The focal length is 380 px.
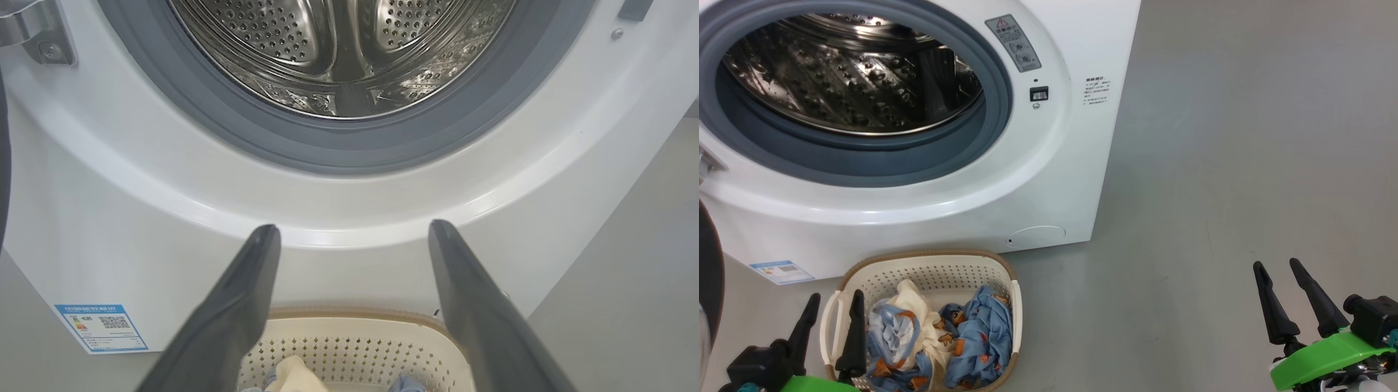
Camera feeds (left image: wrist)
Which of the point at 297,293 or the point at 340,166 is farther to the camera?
the point at 297,293

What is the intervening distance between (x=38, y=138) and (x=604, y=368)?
0.70m

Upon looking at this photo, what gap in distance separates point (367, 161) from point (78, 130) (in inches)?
8.51

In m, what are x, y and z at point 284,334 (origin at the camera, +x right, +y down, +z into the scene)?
(-0.069, 0.150, 0.426)

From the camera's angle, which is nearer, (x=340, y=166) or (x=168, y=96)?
(x=168, y=96)

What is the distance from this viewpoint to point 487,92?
1.001 ft

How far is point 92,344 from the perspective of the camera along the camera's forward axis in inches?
17.46

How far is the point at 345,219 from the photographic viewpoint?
1.230 feet

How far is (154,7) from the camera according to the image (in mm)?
224

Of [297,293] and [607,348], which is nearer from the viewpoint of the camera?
[297,293]

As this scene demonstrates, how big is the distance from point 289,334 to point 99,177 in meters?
0.25

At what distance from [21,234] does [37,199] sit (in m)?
0.05

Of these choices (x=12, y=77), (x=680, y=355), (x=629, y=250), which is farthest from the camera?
(x=629, y=250)

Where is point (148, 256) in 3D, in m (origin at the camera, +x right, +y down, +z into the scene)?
(-0.179, 0.054, 0.349)

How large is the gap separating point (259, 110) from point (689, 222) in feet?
3.19

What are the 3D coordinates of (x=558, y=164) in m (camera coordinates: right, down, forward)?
(0.194, -0.029, 0.341)

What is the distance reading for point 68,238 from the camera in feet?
1.06

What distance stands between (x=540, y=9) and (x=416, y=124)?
0.13m

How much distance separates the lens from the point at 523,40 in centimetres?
28.0

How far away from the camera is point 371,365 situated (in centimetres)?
46.9

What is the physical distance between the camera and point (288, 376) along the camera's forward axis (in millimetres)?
398

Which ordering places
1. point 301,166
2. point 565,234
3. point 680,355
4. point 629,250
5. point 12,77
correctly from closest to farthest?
point 12,77, point 301,166, point 565,234, point 680,355, point 629,250

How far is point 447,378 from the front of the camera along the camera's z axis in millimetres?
419
